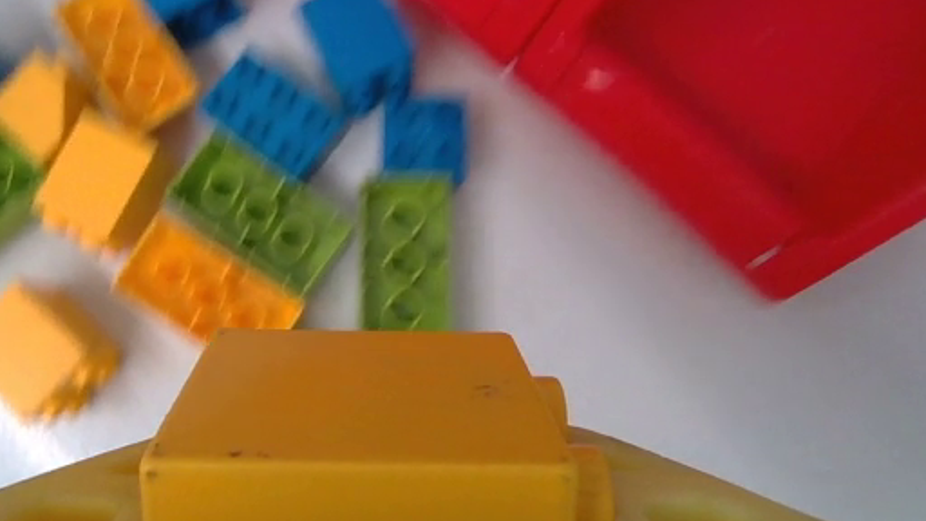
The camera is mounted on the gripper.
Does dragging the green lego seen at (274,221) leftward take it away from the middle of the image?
yes

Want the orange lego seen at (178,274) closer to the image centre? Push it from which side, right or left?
left

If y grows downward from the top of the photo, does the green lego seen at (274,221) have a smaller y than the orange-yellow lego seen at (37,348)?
yes

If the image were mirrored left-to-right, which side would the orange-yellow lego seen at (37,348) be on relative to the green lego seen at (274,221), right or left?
right

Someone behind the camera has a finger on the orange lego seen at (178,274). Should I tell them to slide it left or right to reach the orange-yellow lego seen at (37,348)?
left

